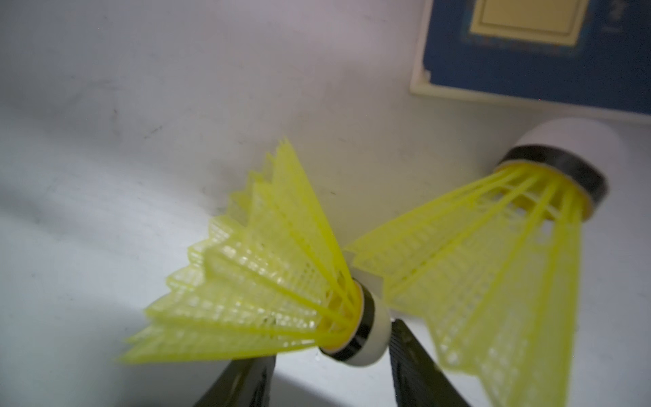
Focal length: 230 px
- the shuttlecock at (281, 312) left-right relation to gripper: left
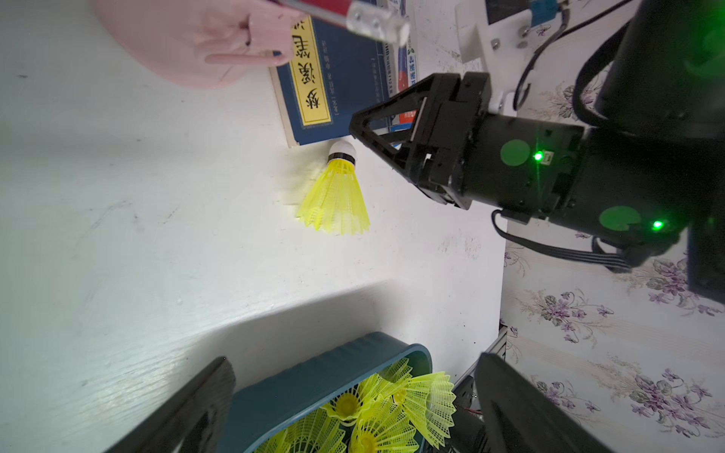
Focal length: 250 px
- the dark teal storage box at (273, 403) left-right relation to gripper: left
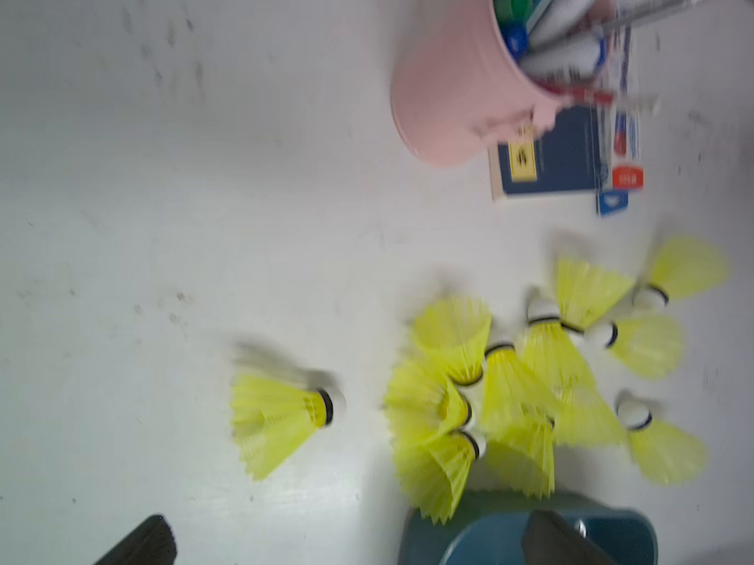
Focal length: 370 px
- the yellow-green shuttlecock at (641, 339) left-right relation to gripper: right
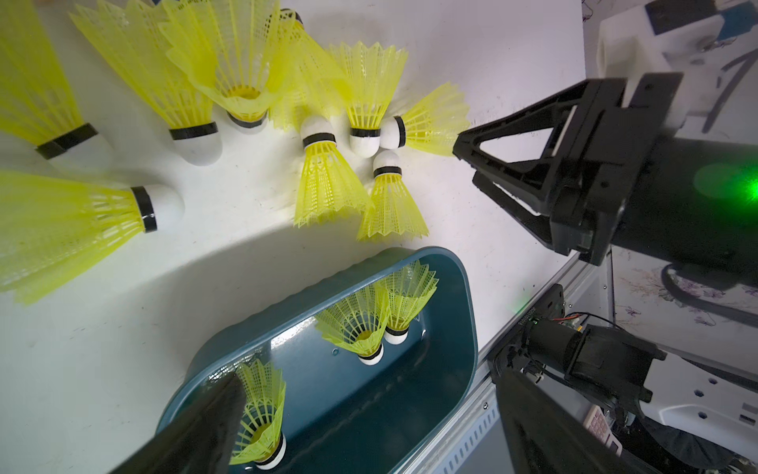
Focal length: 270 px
- the corner shuttlecock at (393, 216) left-right relation to gripper: right
